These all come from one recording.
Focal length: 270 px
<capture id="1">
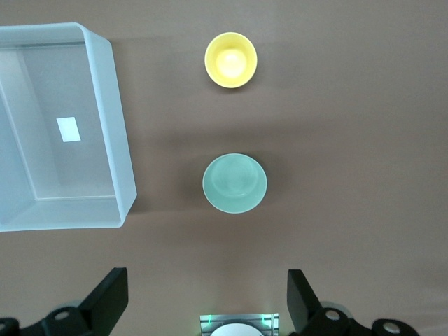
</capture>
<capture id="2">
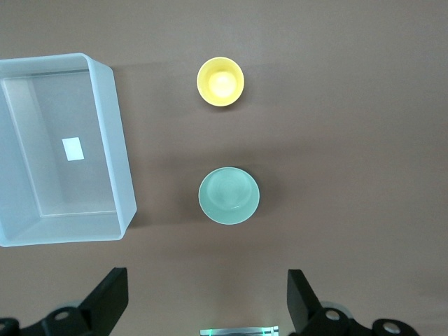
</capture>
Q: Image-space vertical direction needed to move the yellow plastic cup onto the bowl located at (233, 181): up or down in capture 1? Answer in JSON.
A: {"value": "down"}
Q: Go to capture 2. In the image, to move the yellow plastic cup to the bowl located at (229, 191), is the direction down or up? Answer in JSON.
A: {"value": "down"}
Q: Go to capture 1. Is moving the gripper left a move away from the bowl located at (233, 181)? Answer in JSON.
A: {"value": true}
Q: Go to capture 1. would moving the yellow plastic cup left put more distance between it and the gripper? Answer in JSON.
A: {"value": false}
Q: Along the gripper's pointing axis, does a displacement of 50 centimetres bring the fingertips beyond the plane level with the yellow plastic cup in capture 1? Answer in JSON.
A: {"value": true}
